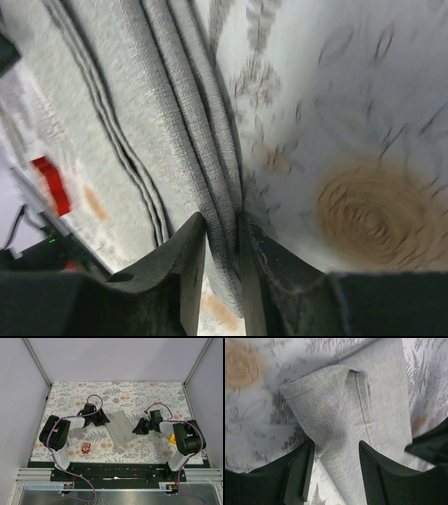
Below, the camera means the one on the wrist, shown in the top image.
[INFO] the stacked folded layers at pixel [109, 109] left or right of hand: Left
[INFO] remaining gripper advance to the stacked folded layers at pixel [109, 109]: 6.7 cm
